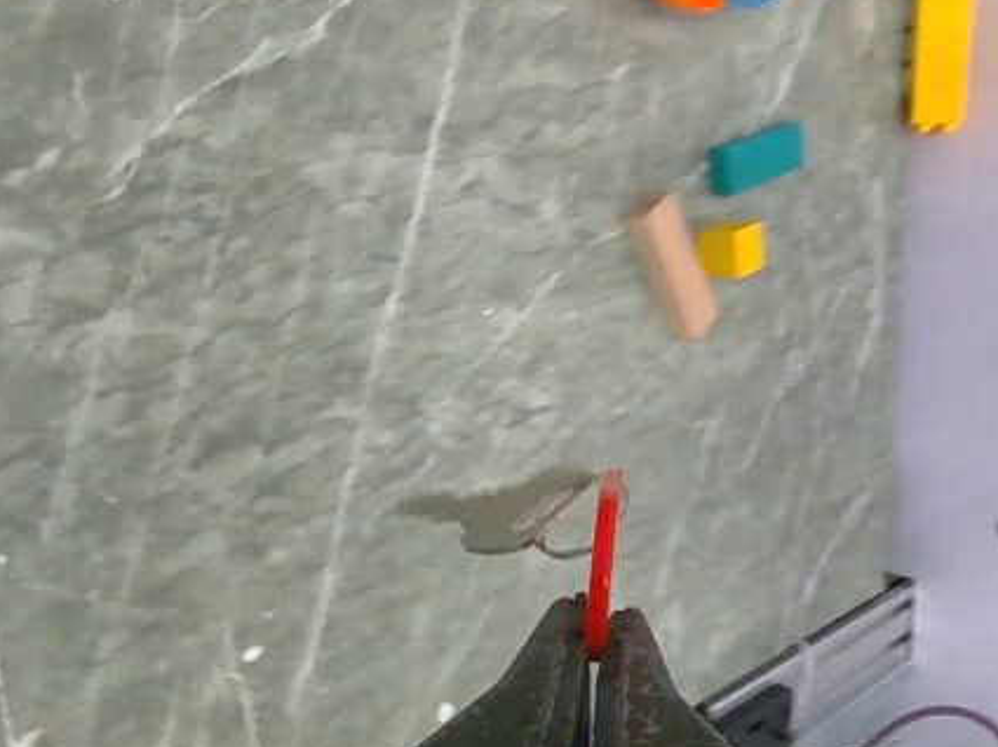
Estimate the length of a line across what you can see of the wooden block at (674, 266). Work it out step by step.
Actual span ≈ 7.6 cm
Opposite edges: (649, 205), (703, 336)
Span in pixels = √((703 − 649)² + (336 − 205)²) = 142 px
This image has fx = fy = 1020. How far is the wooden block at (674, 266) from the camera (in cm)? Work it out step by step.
Depth = focal length × actual span ÷ span in pixels = 1020 × 7.6 ÷ 142 = 54.6 cm
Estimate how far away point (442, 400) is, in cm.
43.3
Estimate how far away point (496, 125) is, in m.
0.429
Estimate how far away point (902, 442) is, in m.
0.802
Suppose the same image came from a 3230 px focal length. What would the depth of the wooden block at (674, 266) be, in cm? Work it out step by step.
Depth = focal length × actual span ÷ span in pixels = 3230 × 7.6 ÷ 142 = 172.9 cm
